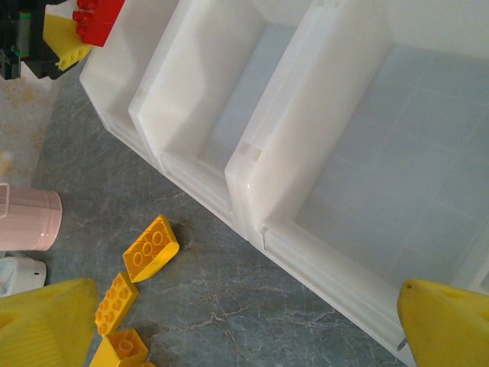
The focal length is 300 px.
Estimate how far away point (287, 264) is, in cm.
18.6
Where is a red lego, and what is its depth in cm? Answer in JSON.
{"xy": [95, 19], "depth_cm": 27.0}
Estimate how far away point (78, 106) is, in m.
0.472
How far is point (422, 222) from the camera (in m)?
0.179
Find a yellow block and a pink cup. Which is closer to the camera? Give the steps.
Yellow block: pixel (59, 36), depth ≈ 26.3 cm
Pink cup: pixel (31, 212), depth ≈ 39.6 cm
Compare the depths: 26.3 < 39.6
Answer: yellow block
